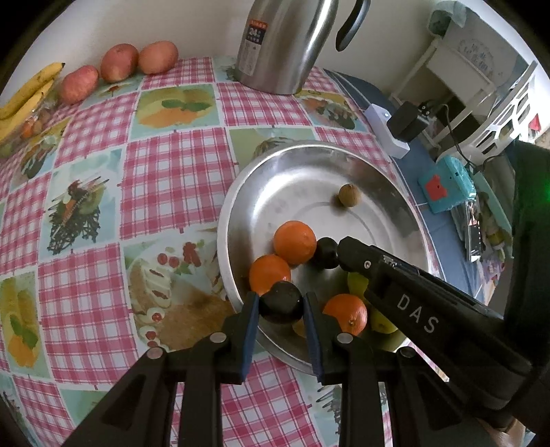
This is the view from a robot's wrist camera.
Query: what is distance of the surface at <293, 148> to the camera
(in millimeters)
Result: 194 millimeters
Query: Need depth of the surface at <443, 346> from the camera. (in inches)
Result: 1.7 inches
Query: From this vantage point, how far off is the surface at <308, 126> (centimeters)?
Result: 26.0 centimeters
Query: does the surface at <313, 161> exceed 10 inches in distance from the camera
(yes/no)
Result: No
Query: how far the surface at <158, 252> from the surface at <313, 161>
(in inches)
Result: 7.1 inches
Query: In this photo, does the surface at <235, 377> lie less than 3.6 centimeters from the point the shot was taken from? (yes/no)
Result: No
